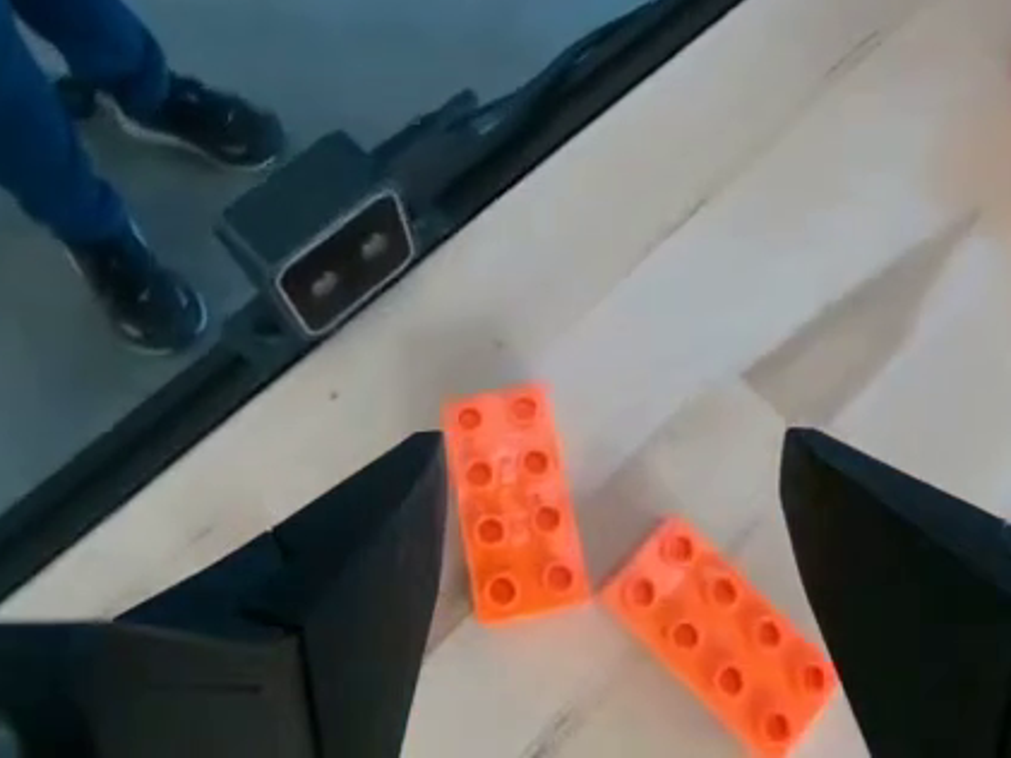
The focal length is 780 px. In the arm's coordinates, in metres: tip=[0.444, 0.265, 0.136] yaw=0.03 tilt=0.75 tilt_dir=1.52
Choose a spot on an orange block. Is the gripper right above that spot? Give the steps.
Orange block: pixel (683, 598)
Where the gripper would land: (559, 553)
Offset right in the picture ≈ 0.035 m
Offset up in the picture ≈ -0.011 m
Picture right, in the arm's axes = (cos(yaw), sin(yaw)) = (cos(0.03), sin(0.03)) = (1.000, 0.030)
Picture up, in the arm's axes = (-sin(yaw), cos(yaw)) = (-0.030, 1.000)
Move = offset right * picture right + offset up * picture up = 0.035 * (1.000, 0.030) + (-0.011) * (-0.030, 1.000) = (0.035, -0.010) m
New position = tip + move = (0.444, 0.265) + (0.035, -0.010) = (0.479, 0.255) m
Length of the move = sqrt(0.035^2 + (-0.010)^2) = 0.036 m
Lined up (within 0.02 m)? 0.036 >= 0.02, so no
